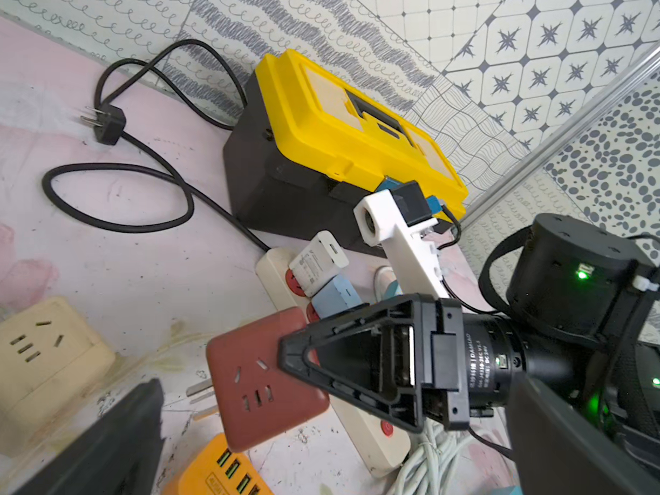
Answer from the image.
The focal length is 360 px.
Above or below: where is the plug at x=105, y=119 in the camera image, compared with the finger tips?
above
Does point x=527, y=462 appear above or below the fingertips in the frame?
below
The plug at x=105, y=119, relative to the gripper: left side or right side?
left
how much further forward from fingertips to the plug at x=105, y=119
12.9 in
